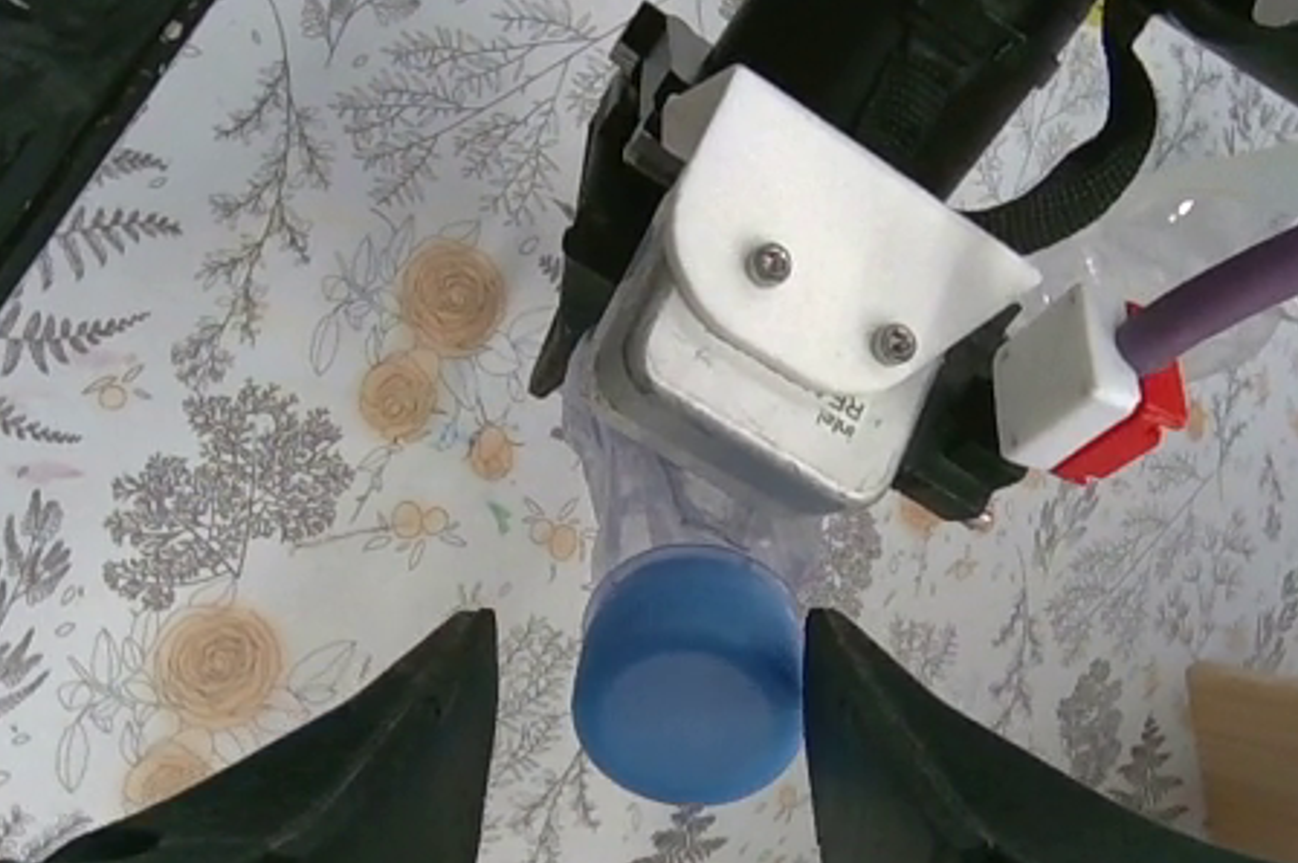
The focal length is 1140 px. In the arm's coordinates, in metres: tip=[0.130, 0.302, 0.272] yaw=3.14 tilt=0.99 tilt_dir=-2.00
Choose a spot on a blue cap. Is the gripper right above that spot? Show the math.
Blue cap: at (693, 650)
Where the gripper would land: (648, 636)
Offset right in the picture ≈ 0.004 m
Offset up in the picture ≈ -0.002 m
Picture right, in the arm's axes = (cos(yaw), sin(yaw)) = (cos(3.14), sin(3.14)) = (-1.000, 0.002)
Picture up, in the arm's axes = (-sin(yaw), cos(yaw)) = (-0.002, -1.000)
Move = offset right × picture right + offset up × picture up = 0.004 × (-1.000, 0.002) + (-0.002) × (-0.002, -1.000) = (-0.004, 0.002) m
Target = tip + move = (0.130, 0.302) + (-0.004, 0.002) = (0.126, 0.304) m
Distance to move = √((-0.004)² + 0.002²) = 0.004 m
Lined up (within 0.02 m)? 0.004 < 0.02, so yes
